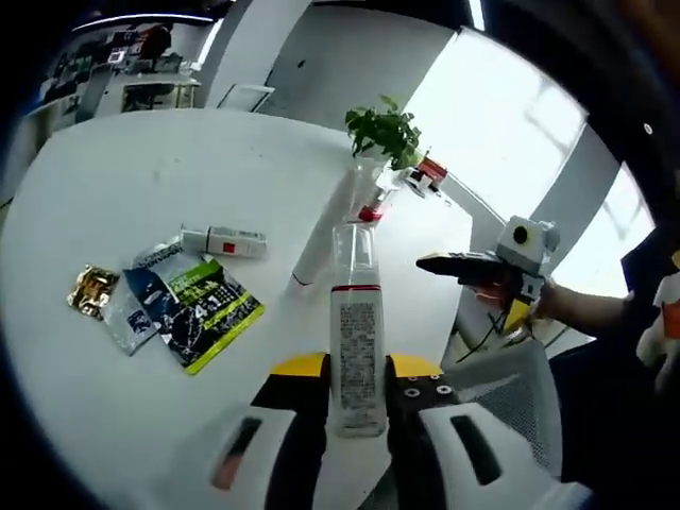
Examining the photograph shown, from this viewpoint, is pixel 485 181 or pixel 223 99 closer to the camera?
pixel 223 99

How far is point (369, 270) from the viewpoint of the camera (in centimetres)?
11.7

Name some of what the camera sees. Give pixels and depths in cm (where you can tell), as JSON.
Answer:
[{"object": "potted plant", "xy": [385, 130], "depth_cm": 83.9}, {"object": "red label", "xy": [223, 241], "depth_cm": 25.6}, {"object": "red band", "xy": [356, 287]}, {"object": "mesh chair", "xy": [499, 388]}, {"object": "white table", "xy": [159, 170], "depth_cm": 31.3}]

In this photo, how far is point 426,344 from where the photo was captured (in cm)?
32.7

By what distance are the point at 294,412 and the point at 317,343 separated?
19.1cm

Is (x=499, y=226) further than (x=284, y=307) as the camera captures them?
Yes

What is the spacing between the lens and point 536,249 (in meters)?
0.202

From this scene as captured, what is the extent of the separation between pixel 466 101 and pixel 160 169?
265.5cm

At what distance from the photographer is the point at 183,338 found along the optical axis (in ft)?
0.549

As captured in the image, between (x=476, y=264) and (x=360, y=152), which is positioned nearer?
(x=476, y=264)

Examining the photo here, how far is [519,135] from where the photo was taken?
1553mm

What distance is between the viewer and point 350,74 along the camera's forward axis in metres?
2.188

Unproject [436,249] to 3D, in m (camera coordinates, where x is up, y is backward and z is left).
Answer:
(0.015, -0.652, -0.284)

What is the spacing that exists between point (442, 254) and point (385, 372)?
0.707 ft

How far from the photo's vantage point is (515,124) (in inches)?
60.13

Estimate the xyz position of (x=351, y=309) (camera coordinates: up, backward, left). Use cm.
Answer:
(-2.7, -10.7, -0.3)

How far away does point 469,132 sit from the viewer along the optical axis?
1.857 metres

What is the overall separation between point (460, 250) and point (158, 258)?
0.890 meters
